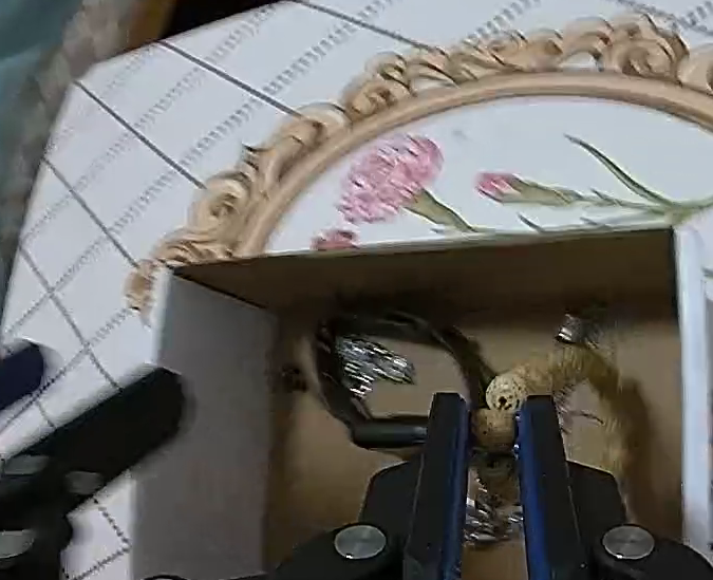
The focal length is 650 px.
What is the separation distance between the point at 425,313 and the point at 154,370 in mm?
116

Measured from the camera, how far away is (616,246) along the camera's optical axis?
0.16 metres

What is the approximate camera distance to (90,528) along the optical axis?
324mm

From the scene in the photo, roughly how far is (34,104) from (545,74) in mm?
408

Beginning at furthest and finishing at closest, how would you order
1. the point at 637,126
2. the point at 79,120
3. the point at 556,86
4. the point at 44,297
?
the point at 79,120, the point at 44,297, the point at 556,86, the point at 637,126

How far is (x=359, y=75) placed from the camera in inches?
12.01

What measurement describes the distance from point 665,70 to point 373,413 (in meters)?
0.18

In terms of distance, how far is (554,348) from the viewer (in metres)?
0.22

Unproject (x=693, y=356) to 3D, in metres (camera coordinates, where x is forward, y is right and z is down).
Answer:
(0.134, 0.076, 0.016)

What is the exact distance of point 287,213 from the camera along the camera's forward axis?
30.3 cm

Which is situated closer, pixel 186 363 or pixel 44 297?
pixel 186 363

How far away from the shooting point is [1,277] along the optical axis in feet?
1.41

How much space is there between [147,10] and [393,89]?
1.236 feet

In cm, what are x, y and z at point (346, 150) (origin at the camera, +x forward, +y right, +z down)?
(29.6, -0.5, -6.3)

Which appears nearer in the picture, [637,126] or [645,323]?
[645,323]

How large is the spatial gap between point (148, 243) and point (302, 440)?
0.502 feet

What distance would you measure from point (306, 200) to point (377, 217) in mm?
41

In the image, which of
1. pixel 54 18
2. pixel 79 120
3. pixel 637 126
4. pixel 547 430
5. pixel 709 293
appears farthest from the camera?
pixel 54 18

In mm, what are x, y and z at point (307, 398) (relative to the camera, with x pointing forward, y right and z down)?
(268, -21, 45)

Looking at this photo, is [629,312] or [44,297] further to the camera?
[44,297]

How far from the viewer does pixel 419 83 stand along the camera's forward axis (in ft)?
0.94

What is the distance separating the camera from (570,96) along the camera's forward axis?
0.25m

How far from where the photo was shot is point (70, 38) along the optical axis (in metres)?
0.49
